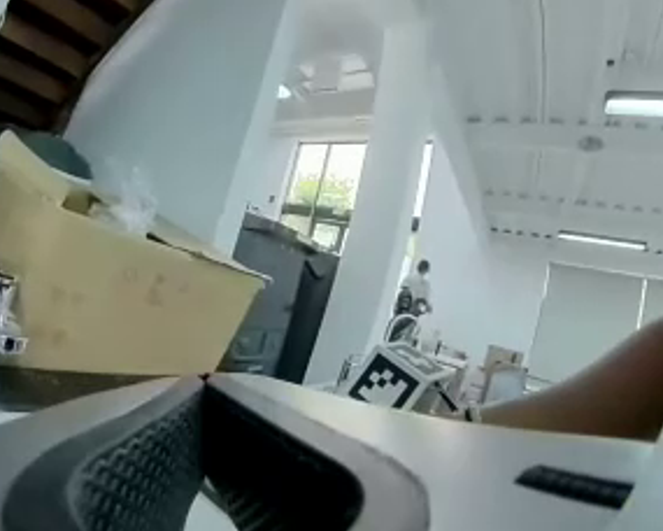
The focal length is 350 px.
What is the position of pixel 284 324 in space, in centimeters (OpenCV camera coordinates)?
(-20.2, 27.3, 162.3)

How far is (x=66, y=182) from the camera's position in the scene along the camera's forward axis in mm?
777

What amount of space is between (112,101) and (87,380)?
1738 mm

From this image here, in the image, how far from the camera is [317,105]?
3.61m

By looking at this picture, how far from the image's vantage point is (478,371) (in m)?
5.65

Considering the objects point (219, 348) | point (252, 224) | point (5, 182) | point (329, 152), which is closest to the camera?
point (5, 182)

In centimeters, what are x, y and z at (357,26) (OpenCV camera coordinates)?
(32.7, -186.5, 253.5)

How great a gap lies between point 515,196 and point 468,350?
234.4cm

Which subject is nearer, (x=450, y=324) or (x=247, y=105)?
(x=247, y=105)

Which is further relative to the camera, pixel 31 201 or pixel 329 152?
pixel 329 152

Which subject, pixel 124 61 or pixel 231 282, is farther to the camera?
pixel 124 61

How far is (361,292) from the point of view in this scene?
1718 mm

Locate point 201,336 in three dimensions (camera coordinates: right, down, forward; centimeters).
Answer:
(-26.9, 16.0, 72.2)

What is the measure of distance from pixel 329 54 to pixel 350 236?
2.14m

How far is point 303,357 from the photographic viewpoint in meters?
1.84

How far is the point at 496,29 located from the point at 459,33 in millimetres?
248

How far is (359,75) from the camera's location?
3302mm

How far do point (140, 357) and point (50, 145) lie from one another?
1023mm

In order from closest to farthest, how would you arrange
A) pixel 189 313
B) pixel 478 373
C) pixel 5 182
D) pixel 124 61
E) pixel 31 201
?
pixel 31 201
pixel 5 182
pixel 189 313
pixel 124 61
pixel 478 373

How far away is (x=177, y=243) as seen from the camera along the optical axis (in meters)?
0.70

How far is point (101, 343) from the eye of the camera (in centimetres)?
51.5

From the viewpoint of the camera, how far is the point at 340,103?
3.56 meters

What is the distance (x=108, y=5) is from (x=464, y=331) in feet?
19.65
